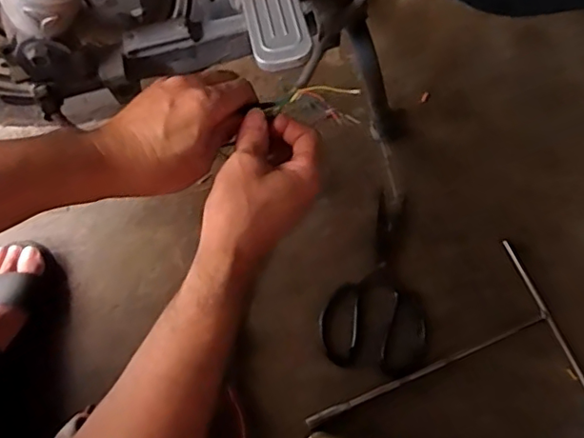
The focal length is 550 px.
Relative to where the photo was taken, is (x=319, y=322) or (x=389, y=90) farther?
(x=389, y=90)

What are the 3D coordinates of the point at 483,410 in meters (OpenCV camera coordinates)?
(0.215, 0.215, 0.605)

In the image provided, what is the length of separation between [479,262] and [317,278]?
7.75 inches

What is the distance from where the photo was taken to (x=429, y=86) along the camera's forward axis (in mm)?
737

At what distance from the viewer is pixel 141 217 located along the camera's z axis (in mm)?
686

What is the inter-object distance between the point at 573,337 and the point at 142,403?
0.507m

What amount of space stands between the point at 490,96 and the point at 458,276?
0.848 ft

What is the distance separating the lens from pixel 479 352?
0.620 meters

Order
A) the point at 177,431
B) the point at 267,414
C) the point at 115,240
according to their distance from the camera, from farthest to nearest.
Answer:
the point at 115,240, the point at 267,414, the point at 177,431

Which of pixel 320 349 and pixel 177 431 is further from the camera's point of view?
pixel 320 349

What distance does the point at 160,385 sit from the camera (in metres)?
0.321

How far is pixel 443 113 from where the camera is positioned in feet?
2.375

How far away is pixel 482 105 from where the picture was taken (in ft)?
2.384

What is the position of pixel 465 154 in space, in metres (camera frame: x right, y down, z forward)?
(0.225, -0.083, 0.700)

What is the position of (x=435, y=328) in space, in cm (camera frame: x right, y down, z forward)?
(16.7, 12.6, 62.7)

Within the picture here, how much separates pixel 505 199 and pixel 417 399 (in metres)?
0.267

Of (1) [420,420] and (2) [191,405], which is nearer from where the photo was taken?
(2) [191,405]

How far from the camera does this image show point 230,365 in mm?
613

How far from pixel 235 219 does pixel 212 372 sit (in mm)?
96

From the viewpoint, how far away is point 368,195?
26.90 inches

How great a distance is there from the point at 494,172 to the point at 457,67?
6.47 inches

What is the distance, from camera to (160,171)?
0.382 m

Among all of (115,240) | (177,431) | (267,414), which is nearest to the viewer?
(177,431)
